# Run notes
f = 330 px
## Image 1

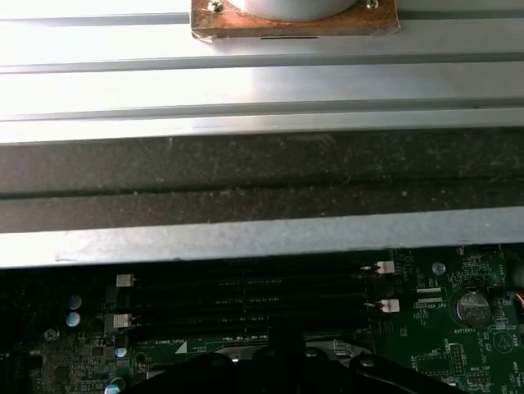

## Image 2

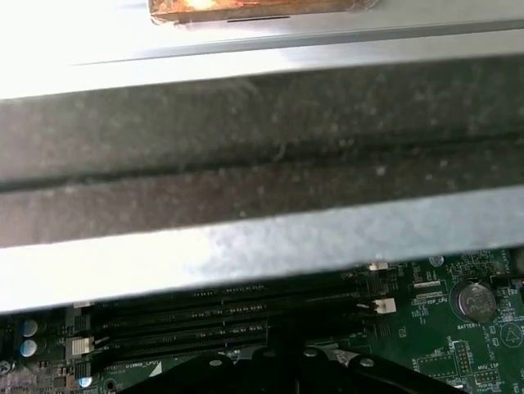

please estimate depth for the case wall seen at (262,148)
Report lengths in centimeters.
about 2.8cm
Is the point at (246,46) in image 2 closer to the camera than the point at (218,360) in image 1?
no
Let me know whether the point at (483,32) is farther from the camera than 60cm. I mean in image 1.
no
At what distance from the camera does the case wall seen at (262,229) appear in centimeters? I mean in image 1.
about 4.9cm
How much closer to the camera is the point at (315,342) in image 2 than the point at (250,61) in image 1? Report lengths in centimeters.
7.7cm
